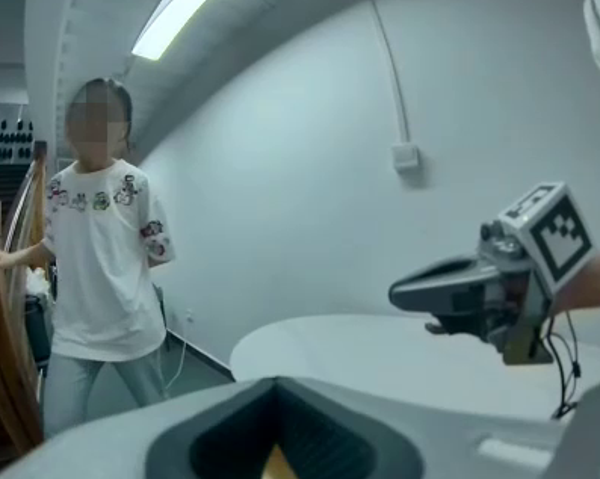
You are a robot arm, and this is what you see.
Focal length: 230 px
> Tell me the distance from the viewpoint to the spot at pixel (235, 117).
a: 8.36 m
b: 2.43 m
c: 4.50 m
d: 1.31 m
d
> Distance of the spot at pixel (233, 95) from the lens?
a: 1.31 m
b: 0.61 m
a
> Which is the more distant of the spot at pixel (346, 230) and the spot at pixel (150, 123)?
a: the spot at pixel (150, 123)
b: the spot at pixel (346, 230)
a
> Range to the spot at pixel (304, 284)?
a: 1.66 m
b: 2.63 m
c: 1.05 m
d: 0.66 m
c
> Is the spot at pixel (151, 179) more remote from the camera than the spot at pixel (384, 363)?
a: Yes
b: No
a
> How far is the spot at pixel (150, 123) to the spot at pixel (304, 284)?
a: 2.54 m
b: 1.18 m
a
